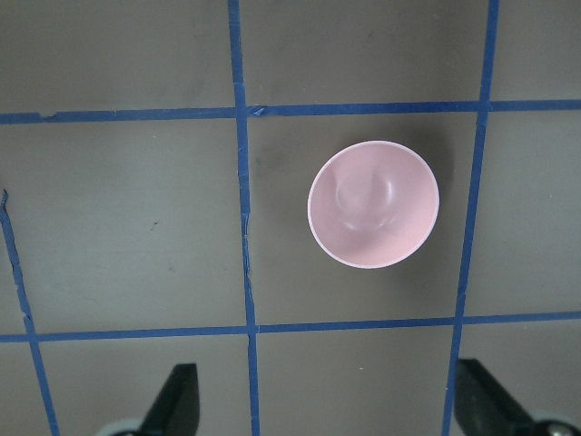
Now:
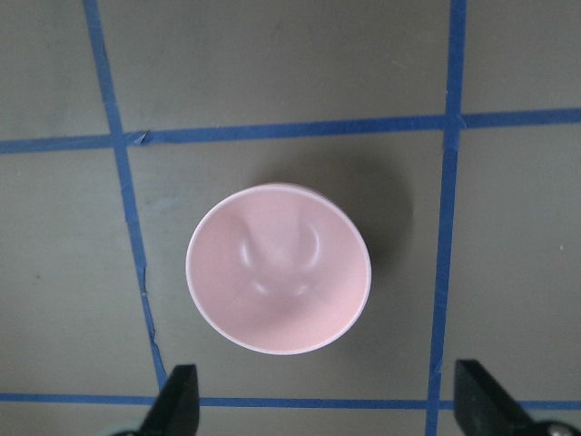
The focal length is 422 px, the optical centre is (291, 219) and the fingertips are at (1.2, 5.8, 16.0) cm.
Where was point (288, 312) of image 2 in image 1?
[365, 242]
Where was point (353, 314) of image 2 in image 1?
[420, 239]
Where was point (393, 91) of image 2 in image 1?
[446, 83]
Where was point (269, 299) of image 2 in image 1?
[350, 234]
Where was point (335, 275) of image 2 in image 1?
[401, 215]
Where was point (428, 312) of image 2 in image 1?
[459, 246]
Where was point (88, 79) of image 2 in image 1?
[223, 64]
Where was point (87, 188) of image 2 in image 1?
[210, 149]
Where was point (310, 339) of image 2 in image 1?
[388, 257]
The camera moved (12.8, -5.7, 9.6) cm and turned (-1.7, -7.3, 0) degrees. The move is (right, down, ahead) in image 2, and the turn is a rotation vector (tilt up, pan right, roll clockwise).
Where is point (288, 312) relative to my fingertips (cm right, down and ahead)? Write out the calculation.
Match in image 1: (365, 242)
Lens distortion: small
With the camera's turn undone = (365, 242) rotated by (1.7, 7.3, 0) degrees = (422, 230)
Parallax in x = 422 - 288 = 134 px
Pixels from centre = 422 - 291 = 131 px
Depth = (focal length · move right - pixels from centre · move ahead) / parallax = (422 · 12.8 - 131 · 9.6) / 134 = (5401.6 - 1257.6) / 134 = 4144 / 134 = 30.9 cm
Right of the camera = (x - centre x) · depth / focal length = (288 - 291) · 30.9 / 422 = -0.2 cm
Down from the camera = (y - centre y) · depth / focal length = (312 - 219) · 30.9 / 422 = 6.8 cm
Offset = (right, down, depth) - fingertips = (-0.2, 6.8, 30.9) - (1.2, 5.8, 16.0) = (-1.4, 1.0, 14.9) cm
If I closed now, would that point be between the fingertips? no
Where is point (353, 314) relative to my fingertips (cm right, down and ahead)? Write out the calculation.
Match in image 1: (420, 239)
Lens distortion: small
With the camera's turn undone = (420, 239) rotated by (1.7, 7.3, 0) degrees = (481, 227)
Parallax in x = 481 - 353 = 128 px
Pixels from centre = 481 - 291 = 190 px
Depth = (focal length · move right - pixels from centre · move ahead) / parallax = (422 · 12.8 - 190 · 9.6) / 128 = (5401.6 - 1824) / 128 = 3577.6 / 128 = 27.9 cm
Right of the camera = (x - centre x) · depth / focal length = (353 - 291) · 27.9 / 422 = 4.1 cm
Down from the camera = (y - centre y) · depth / focal length = (314 - 219) · 27.9 / 422 = 6.3 cm
Offset = (right, down, depth) - fingertips = (4.1, 6.3, 27.9) - (1.2, 5.8, 16.0) = (2.9, 0.5, 11.9) cm
If I closed now, would that point be between the fingertips? no
